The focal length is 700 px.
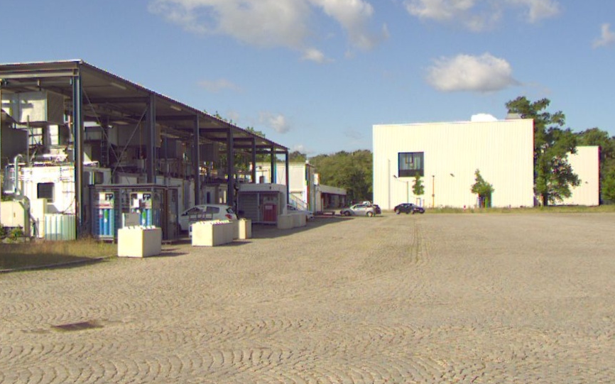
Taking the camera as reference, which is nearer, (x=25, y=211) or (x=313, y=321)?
(x=313, y=321)

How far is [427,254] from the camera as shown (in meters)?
19.9

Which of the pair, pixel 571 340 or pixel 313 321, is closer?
pixel 571 340

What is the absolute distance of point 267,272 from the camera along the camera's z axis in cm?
1520

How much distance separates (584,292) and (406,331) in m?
4.34

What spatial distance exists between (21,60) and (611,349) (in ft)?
83.2

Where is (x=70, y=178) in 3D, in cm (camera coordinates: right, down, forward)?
(-935, -52, 2663)

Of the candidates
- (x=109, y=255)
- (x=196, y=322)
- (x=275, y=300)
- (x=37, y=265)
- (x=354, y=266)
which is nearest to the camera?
(x=196, y=322)

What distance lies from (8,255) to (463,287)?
1084 centimetres

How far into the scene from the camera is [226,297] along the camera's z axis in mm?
11261

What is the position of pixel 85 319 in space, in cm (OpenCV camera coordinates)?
(-306, 170, 928)

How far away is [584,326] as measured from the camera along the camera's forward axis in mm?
8519

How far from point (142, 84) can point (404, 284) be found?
78.5 feet

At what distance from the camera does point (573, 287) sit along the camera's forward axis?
38.7 ft

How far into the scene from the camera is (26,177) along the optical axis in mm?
26964

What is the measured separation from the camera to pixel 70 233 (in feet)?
71.0

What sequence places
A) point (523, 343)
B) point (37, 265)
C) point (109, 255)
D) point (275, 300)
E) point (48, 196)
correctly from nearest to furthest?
point (523, 343) → point (275, 300) → point (37, 265) → point (109, 255) → point (48, 196)

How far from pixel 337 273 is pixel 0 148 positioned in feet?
62.4

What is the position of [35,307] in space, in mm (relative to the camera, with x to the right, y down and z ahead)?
(-4056, 1663, 9908)

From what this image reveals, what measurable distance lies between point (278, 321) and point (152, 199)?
19.0 m

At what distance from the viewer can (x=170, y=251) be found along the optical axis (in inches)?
782

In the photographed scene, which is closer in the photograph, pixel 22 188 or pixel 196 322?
pixel 196 322

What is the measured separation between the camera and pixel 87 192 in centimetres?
2751
